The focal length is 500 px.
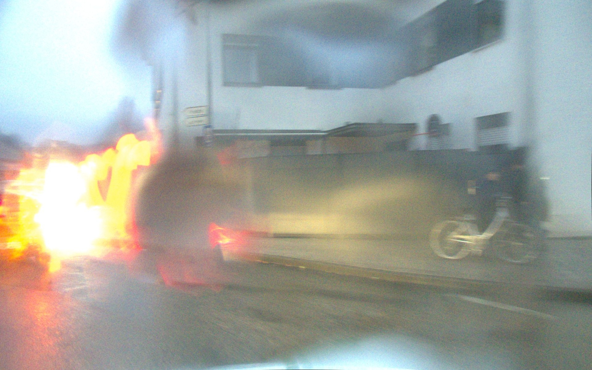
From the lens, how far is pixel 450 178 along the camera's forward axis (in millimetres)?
11473

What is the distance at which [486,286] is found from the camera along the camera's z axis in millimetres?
7310

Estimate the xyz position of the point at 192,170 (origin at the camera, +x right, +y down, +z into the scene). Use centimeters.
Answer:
(-335, -34, 1540)

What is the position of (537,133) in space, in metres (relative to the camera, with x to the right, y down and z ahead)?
(5.37, -1.05, 11.28)

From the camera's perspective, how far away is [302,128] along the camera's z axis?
59.2 ft

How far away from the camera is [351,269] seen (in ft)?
28.1

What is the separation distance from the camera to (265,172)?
1257cm

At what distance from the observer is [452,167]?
11445 millimetres

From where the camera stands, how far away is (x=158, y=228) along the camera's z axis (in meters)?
15.9

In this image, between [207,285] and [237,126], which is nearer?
[207,285]

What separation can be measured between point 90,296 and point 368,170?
22.7ft

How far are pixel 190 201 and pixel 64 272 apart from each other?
21.8 feet

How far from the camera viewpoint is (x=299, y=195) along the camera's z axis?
1231 cm

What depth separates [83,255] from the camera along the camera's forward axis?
11116 millimetres

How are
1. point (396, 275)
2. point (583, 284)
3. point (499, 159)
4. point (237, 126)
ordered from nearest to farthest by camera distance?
1. point (583, 284)
2. point (396, 275)
3. point (499, 159)
4. point (237, 126)

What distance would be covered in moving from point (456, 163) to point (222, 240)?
5765mm

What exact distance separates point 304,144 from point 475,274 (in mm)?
11031

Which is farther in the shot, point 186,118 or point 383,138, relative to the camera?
point 383,138

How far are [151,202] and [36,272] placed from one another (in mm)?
7288

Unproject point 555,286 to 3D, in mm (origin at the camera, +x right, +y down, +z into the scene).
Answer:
(3598, 1405, 7034)

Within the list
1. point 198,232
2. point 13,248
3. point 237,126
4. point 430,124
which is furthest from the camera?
point 237,126

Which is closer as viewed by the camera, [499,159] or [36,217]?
[36,217]

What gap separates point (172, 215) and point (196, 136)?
113 inches
